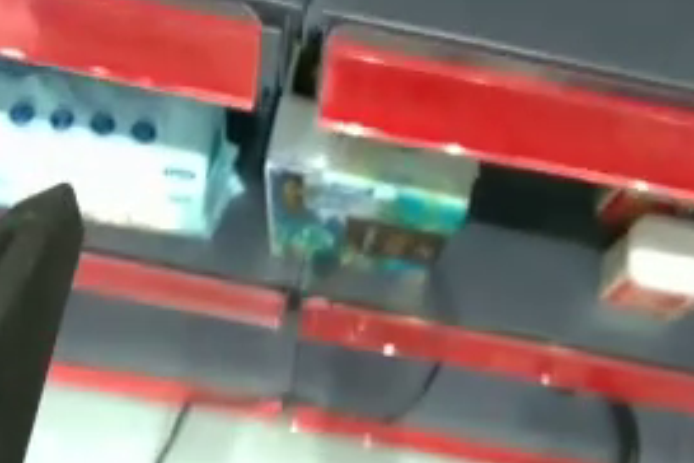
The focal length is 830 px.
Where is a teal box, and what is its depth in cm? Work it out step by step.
Position in the image: (369, 199)
Opposite edges: (266, 167), (453, 233)
Size in the image = sqrt((453 - 266)^2 + (233 - 167)^2) = 198 px
Physical size ≈ 13.8 cm
Depth = focal length * physical size / size in the image = 830 * 13.8 / 198 = 57.8 cm
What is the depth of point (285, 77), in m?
0.34
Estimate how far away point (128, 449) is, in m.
1.11
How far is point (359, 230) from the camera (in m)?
0.60
